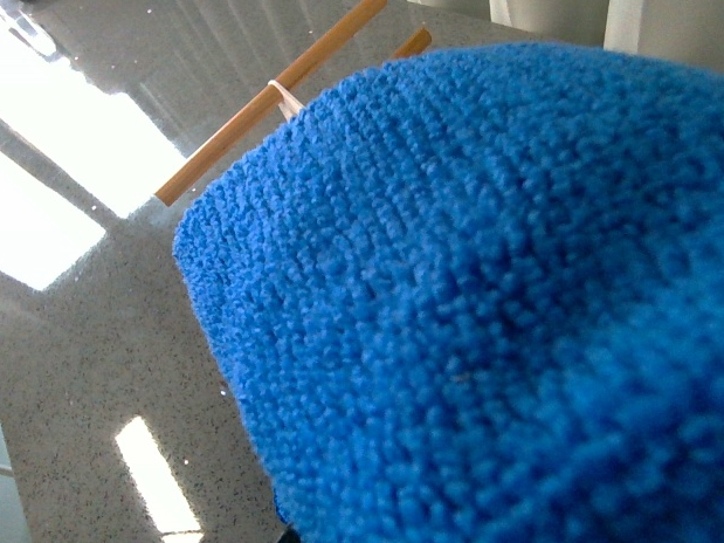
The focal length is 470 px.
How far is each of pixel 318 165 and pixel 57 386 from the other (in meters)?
0.482

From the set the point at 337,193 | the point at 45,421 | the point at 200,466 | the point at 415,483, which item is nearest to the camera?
the point at 415,483

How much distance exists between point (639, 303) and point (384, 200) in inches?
1.46

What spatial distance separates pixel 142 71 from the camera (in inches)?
30.11

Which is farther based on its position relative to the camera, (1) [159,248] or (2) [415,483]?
(1) [159,248]

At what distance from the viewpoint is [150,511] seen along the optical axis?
348mm

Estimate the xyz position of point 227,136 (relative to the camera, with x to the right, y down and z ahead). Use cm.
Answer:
(-8.6, -8.7, 29.8)

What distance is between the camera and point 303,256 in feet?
0.242

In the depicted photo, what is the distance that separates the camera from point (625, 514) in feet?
0.145

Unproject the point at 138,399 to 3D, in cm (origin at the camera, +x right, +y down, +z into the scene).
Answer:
(-19.7, 11.3, 40.8)

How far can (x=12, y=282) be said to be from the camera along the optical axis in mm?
566

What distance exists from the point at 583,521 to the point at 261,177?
0.071 metres

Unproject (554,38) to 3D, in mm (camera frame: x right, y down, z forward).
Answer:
(219, -265, 528)

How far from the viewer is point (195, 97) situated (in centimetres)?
66.1

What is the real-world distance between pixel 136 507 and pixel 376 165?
384mm

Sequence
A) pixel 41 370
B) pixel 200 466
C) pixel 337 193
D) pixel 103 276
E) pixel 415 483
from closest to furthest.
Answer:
pixel 415 483 < pixel 337 193 < pixel 200 466 < pixel 41 370 < pixel 103 276

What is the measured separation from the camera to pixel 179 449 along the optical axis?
369 millimetres

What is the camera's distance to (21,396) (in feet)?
1.487

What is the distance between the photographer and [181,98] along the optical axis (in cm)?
67.2

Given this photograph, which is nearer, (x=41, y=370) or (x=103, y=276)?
(x=41, y=370)

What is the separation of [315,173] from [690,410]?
6.1 cm

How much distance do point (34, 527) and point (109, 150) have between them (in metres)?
0.490
